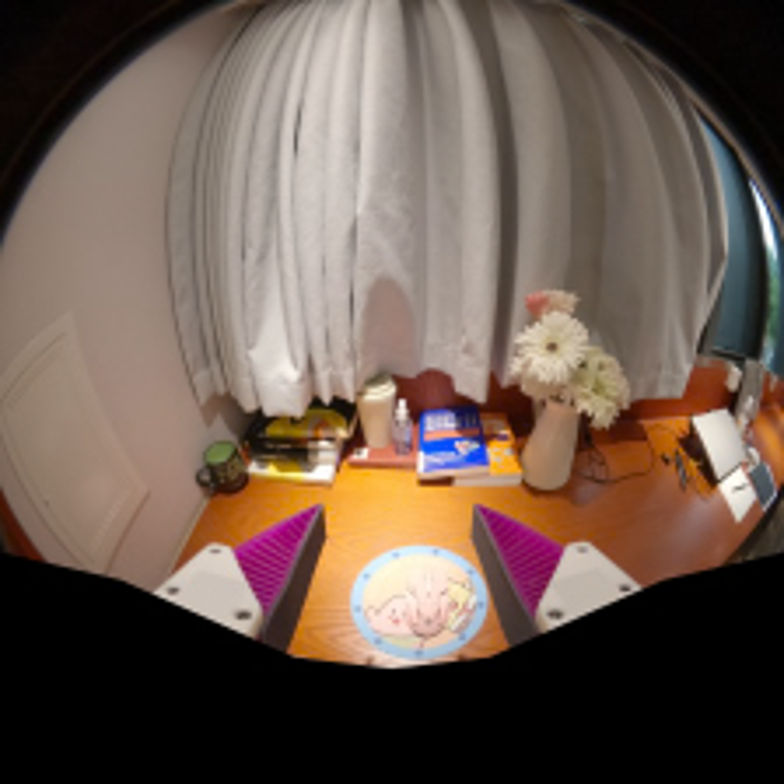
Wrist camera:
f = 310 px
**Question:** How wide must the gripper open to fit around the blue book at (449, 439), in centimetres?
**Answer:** 13.8 centimetres

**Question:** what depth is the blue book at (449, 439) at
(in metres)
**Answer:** 0.664 metres

